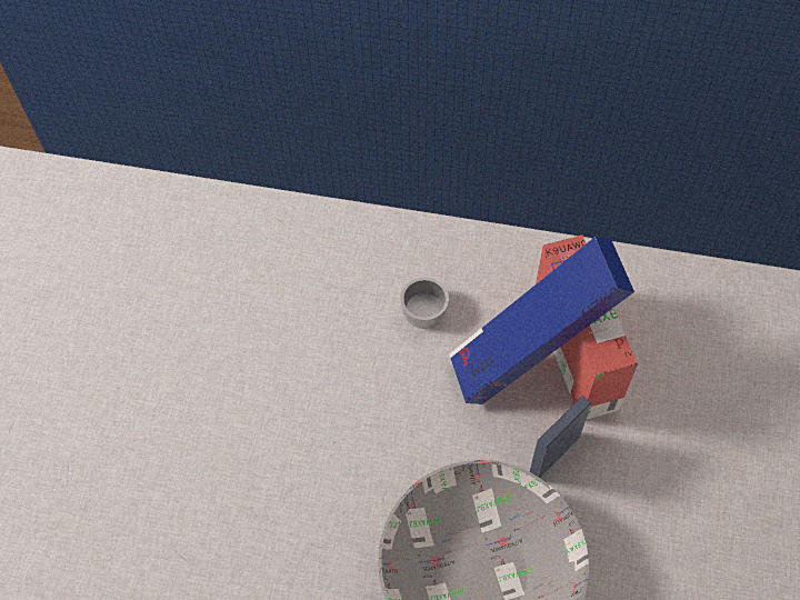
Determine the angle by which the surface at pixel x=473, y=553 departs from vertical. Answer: Approximately 90 degrees
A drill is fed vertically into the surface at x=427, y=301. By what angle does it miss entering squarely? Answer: Approximately 0 degrees
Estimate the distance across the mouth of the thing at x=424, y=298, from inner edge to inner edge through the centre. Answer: Approximately 35 millimeters
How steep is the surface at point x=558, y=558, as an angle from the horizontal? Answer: Approximately 40 degrees
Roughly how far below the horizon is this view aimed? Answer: Approximately 61 degrees
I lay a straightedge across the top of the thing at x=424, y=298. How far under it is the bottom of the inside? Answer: Approximately 19 millimeters
